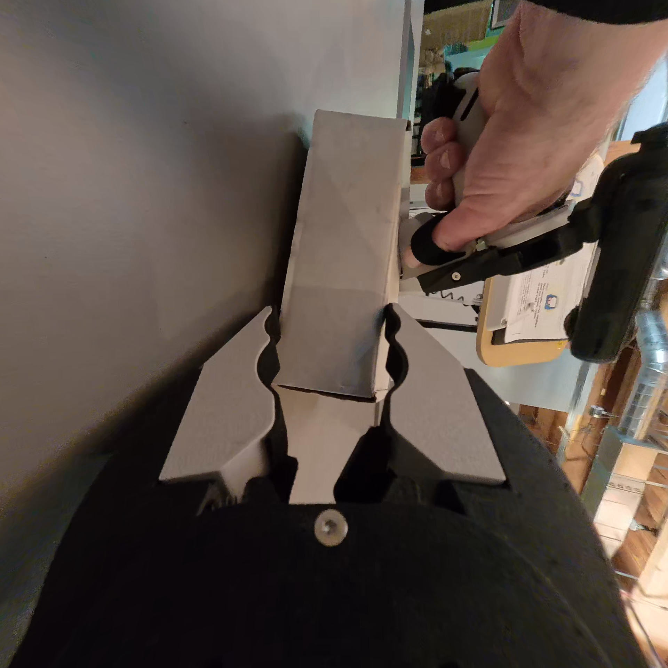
The 3D distance between pixel (x=16, y=505) and pixel (x=33, y=255) comes to six centimetres.
The 3D distance between pixel (x=445, y=69) and pixel (x=168, y=109) comes to four hundred seventy-three centimetres.
The 3D distance between pixel (x=418, y=164) and pixel (x=192, y=461) comes to two hundred fifty-three centimetres.
The z-distance from the camera to pixel (x=16, y=505) is six centimetres.
Comparing how far pixel (x=445, y=69) and pixel (x=33, y=255) are from the camera, the farther is pixel (x=445, y=69).
The depth at pixel (x=418, y=164) is two hundred twelve centimetres.
